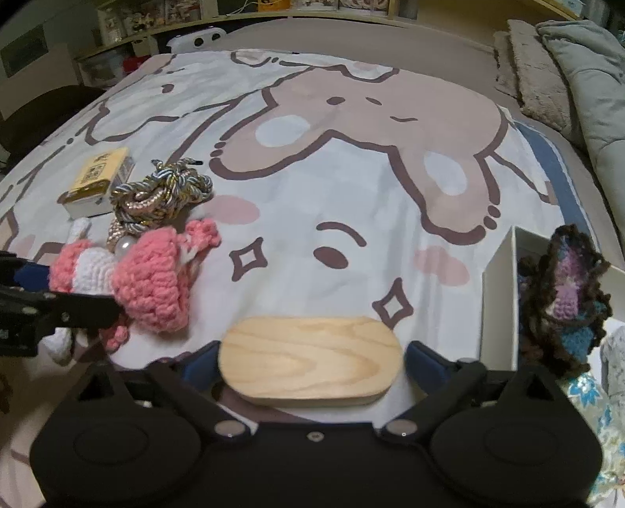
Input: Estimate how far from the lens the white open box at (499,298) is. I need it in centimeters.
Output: 14.5 centimeters
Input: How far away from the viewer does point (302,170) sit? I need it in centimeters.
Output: 24.5 centimeters
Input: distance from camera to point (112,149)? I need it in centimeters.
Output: 27.5 centimeters
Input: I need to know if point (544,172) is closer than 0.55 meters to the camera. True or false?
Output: true
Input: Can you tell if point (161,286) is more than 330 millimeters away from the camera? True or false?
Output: false
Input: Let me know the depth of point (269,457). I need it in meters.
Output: 0.046 meters
